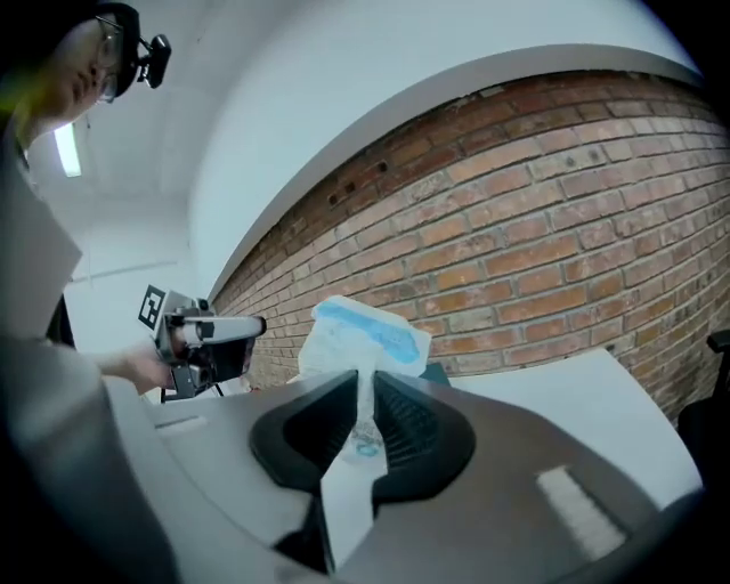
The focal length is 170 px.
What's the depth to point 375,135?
Around 35.3 centimetres
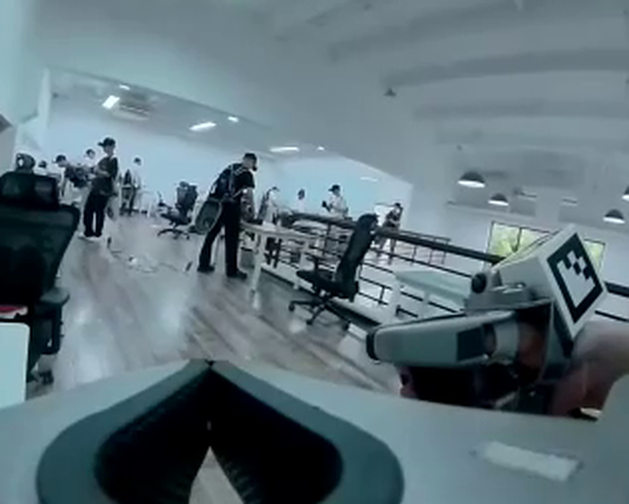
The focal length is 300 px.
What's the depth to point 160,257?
Around 369.5 centimetres
